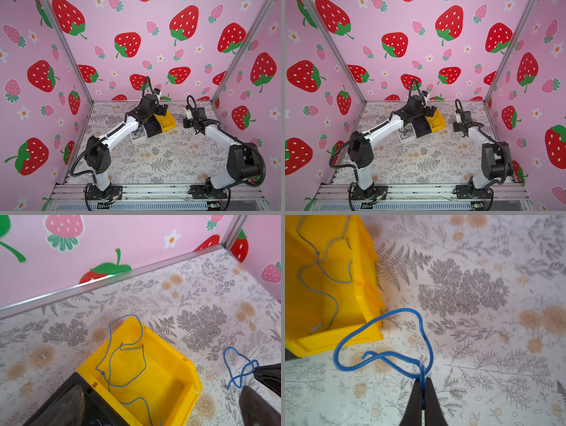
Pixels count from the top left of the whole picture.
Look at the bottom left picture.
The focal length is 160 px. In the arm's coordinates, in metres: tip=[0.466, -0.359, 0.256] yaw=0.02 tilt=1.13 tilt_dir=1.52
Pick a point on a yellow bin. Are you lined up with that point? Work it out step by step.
Yellow bin: pixel (179, 383)
Going straight down, the gripper lands at: (140, 422)
Error right in the picture ≈ 0.073 m
Error up in the picture ≈ 0.061 m
Picture right, in the arm's axes = (cos(yaw), sin(yaw)) = (cos(0.02), sin(0.02)) = (1.000, 0.020)
Picture up, in the arm's axes = (-sin(yaw), cos(yaw)) = (-0.020, 1.000)
Move = error right × picture right + error up × picture up = 0.073 × (1.000, 0.020) + 0.061 × (-0.020, 1.000) = (0.072, 0.062) m
New position = tip + move = (0.466, -0.359) + (0.072, 0.062) = (0.538, -0.297) m
Length of the move = √(0.072² + 0.062²) = 0.095 m
Lined up (within 0.02 m)? 0.095 ≥ 0.02, so no
